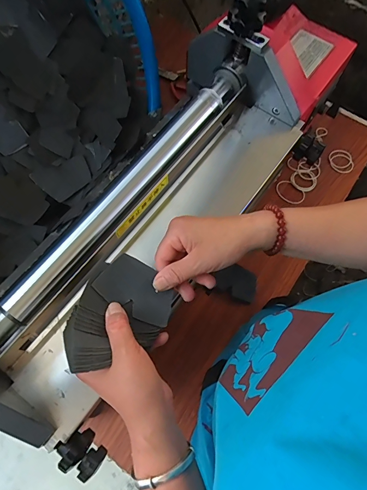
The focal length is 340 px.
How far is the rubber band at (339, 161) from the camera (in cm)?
72.2
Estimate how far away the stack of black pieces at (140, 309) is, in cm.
33.5
